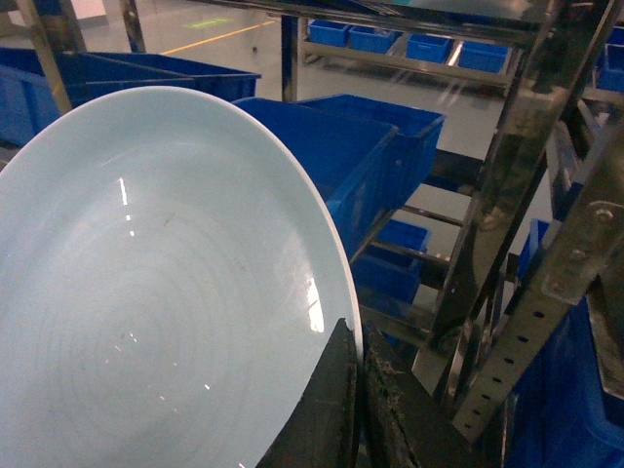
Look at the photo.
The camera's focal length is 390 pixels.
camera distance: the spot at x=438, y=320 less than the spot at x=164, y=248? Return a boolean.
False
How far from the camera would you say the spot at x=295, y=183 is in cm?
Approximately 10.6 centimetres.
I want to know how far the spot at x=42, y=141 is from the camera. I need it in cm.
14.3 centimetres or so.
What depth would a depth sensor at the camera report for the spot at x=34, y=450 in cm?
Approximately 13.0 centimetres.
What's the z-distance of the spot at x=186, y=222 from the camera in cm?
Somewhere near 13.9 centimetres.
